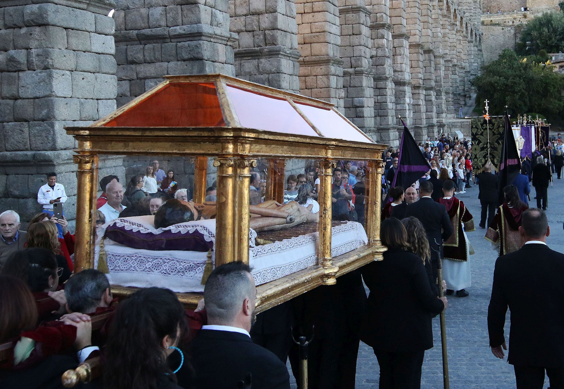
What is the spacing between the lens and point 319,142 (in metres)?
3.68

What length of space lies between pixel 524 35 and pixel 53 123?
75.3 meters

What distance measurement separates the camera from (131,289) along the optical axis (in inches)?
127

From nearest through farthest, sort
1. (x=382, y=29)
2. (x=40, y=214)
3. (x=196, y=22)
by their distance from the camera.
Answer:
1. (x=40, y=214)
2. (x=196, y=22)
3. (x=382, y=29)

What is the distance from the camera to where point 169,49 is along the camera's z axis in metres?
11.3

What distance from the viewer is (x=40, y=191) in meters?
8.58

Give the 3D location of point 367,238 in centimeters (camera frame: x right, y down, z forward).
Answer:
(63, 33, 461)

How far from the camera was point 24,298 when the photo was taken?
2326mm

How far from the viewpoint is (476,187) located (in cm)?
2545

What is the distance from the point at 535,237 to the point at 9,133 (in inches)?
296

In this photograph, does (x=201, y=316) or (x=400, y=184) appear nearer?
(x=201, y=316)

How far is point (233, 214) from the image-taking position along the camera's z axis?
301 cm

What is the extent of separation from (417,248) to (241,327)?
7.14 feet

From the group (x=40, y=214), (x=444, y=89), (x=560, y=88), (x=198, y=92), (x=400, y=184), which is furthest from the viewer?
(x=560, y=88)

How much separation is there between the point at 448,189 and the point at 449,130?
40.5 m

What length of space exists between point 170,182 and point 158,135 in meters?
0.35

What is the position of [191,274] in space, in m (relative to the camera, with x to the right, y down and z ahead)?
(-0.46, 0.40, 3.14)

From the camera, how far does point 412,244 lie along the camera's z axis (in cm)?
435

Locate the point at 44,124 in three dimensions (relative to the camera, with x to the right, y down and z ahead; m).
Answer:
(-3.33, -0.97, 8.66)

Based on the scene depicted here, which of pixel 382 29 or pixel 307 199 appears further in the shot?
pixel 382 29

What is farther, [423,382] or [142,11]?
[142,11]

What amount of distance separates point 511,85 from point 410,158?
167 ft

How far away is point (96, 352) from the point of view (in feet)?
8.05
